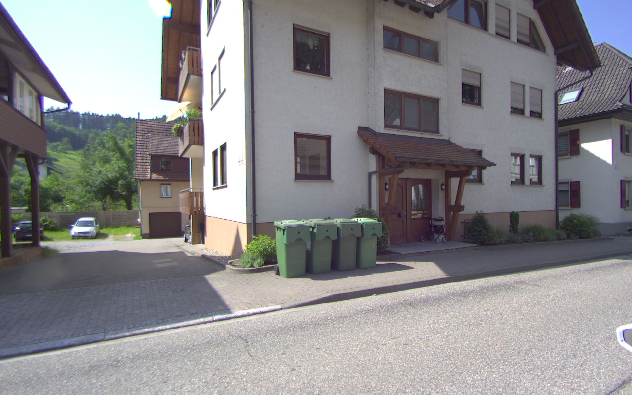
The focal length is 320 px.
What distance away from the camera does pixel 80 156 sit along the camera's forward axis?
37.7 meters

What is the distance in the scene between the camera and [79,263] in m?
8.96

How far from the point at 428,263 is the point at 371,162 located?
11.1 ft

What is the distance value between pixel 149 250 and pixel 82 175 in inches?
1218

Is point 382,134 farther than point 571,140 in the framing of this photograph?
No

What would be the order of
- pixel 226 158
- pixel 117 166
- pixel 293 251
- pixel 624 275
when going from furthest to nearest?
pixel 117 166, pixel 226 158, pixel 624 275, pixel 293 251

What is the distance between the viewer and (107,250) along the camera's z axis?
1353cm

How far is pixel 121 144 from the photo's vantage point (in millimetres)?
41706

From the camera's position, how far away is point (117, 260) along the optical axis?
956 cm

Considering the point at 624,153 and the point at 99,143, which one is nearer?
the point at 624,153

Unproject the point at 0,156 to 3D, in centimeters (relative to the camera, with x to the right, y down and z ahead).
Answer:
(-952, -126, 972)

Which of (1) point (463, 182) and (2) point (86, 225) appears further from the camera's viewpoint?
(2) point (86, 225)

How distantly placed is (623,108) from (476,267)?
16924 millimetres

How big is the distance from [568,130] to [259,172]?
20.1 meters

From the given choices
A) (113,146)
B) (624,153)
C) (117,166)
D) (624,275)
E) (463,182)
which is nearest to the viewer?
(624,275)

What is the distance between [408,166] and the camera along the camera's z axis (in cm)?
1029

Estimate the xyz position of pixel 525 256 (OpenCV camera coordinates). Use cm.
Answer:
(561, 148, 879)

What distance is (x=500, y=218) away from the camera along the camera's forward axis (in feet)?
43.0

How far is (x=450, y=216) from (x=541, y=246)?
320 cm

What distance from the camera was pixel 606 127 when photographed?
17850 mm

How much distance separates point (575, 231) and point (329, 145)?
465 inches

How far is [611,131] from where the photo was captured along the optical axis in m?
18.0

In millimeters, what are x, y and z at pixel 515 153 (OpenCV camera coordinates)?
(8500, -1910, 13982)
